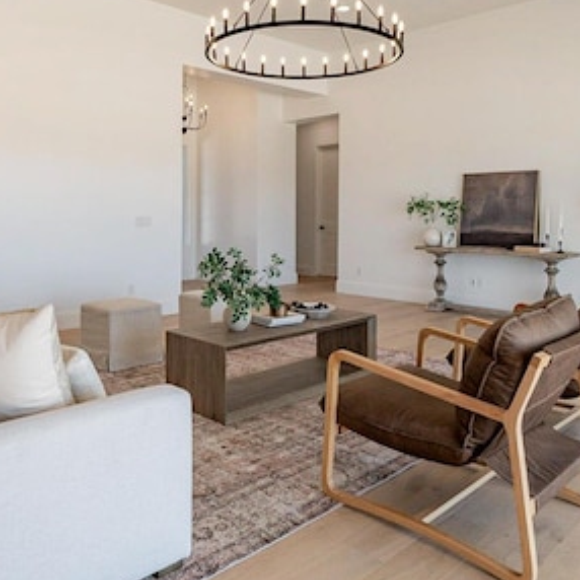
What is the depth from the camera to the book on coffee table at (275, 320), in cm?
353.8
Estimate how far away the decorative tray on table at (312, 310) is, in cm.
379.5
